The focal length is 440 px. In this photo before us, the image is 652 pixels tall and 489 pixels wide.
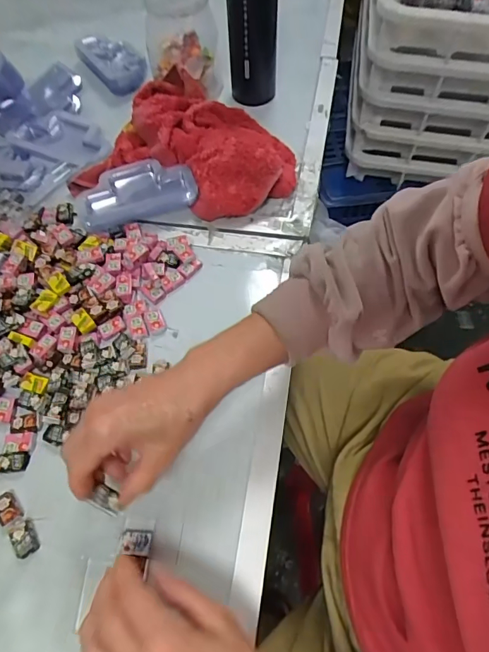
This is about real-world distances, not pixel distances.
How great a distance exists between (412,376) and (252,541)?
236mm

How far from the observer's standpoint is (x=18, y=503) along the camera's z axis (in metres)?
0.385

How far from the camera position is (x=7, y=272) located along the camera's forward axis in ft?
1.543

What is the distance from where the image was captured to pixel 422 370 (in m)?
0.483

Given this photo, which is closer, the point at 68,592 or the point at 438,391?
the point at 438,391

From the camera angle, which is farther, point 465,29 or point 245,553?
point 465,29

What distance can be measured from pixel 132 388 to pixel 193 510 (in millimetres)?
136

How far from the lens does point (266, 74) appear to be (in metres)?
0.631

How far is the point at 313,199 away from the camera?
21.24 inches

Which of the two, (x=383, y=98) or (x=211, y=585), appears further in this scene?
(x=383, y=98)

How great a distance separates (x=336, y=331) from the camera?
1.092ft

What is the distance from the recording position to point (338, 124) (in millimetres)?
930

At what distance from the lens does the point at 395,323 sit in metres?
0.354

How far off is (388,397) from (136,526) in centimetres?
27.4

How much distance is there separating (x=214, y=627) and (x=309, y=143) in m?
0.547

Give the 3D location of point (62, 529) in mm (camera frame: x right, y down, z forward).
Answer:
(-155, 173, 377)

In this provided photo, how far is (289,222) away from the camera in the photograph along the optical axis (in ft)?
1.719

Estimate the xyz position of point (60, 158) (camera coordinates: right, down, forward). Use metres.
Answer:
(-0.240, -0.219, 0.580)

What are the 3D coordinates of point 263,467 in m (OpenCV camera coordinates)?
(0.018, 0.132, 0.415)

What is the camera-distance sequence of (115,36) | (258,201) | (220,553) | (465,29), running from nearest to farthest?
(220,553) → (258,201) → (465,29) → (115,36)

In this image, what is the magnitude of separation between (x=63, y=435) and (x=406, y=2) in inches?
27.72

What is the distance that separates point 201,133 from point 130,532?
0.449m

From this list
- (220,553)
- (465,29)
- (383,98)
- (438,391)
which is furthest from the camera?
(383,98)
